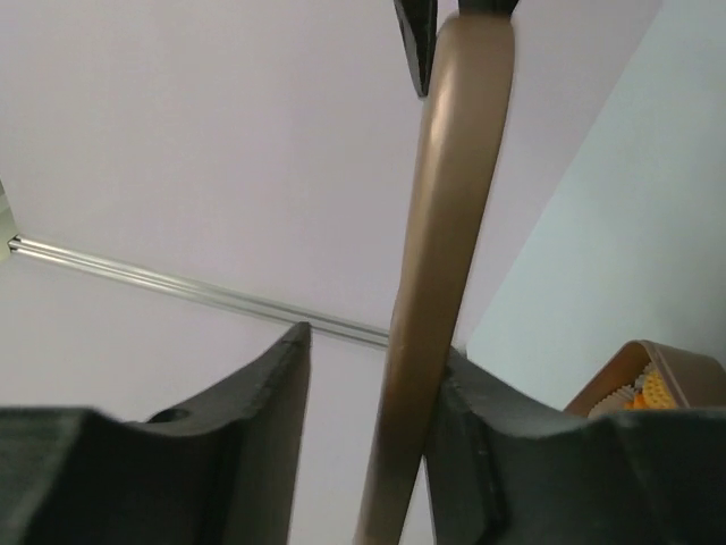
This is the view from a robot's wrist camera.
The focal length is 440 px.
Comparing point (x=528, y=268) and point (x=541, y=103), the smaller distance from the camera belongs to point (x=541, y=103).
The camera sees point (x=60, y=207) at a depth of 85 cm.
The picture puts point (x=691, y=411) at a depth of 3 cm.
